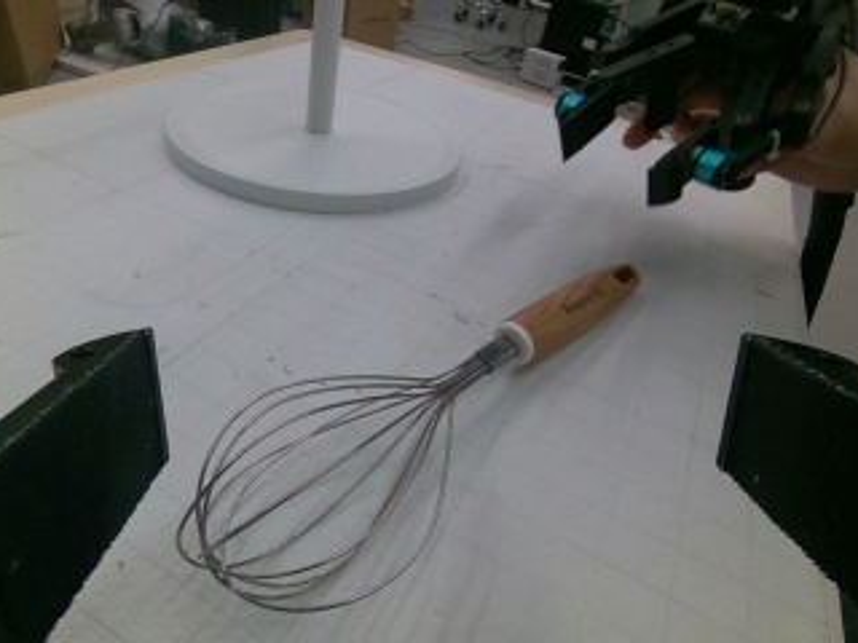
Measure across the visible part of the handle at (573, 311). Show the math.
Real size ≈ 2.3 cm
Edge pixels: (560, 289), (585, 331)
Apparent size = √((585 - 560)² + (331 - 289)²) = 49 px
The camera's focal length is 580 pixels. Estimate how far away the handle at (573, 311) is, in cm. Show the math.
Distance = focal length · real size / apparent size = 580 · 2.3 / 49 = 27.2 cm
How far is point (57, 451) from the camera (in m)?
0.066
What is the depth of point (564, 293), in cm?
27.4
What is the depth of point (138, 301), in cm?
26.1
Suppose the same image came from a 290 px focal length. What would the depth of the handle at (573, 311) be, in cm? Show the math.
Distance = focal length · real size / apparent size = 290 · 2.3 / 49 = 13.6 cm
